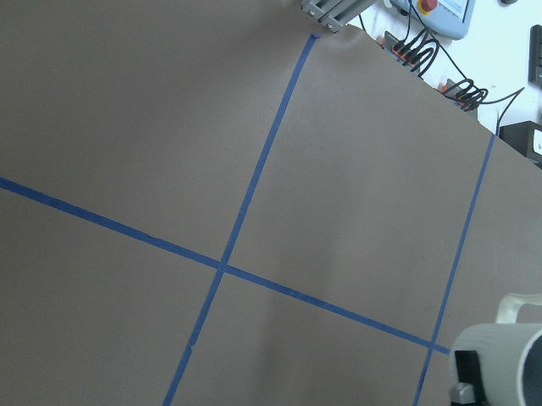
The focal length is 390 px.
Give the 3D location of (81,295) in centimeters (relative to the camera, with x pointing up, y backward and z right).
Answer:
(-9.9, -43.1, -20.8)

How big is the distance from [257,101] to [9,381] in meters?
0.424

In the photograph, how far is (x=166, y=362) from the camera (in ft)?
1.535

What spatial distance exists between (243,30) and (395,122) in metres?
0.274

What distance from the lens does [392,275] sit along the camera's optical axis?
0.617 meters

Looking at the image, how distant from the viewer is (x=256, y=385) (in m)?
0.516

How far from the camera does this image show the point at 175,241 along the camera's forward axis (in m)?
0.476

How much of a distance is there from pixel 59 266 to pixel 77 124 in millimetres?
155

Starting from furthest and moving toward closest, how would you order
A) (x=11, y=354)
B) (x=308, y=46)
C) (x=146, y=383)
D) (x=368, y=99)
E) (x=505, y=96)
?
1. (x=505, y=96)
2. (x=368, y=99)
3. (x=308, y=46)
4. (x=146, y=383)
5. (x=11, y=354)

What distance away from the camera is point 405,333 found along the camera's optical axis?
2.054 feet

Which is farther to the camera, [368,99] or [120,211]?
[368,99]

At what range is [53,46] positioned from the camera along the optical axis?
1.396 ft

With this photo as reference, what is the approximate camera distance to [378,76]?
0.612 metres

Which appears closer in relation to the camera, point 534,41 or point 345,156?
point 345,156

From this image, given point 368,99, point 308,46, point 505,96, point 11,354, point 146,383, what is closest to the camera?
point 11,354

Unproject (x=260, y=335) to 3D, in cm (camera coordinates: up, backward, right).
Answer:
(-17.2, -52.0, -1.5)

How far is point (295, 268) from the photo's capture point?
54.5 centimetres

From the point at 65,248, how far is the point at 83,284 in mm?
44

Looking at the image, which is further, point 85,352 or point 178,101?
point 178,101

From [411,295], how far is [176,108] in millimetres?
456

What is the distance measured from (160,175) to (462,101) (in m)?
0.614

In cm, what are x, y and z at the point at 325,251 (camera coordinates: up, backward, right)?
(-6.7, -56.6, 7.8)

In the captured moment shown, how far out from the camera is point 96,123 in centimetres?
44.2
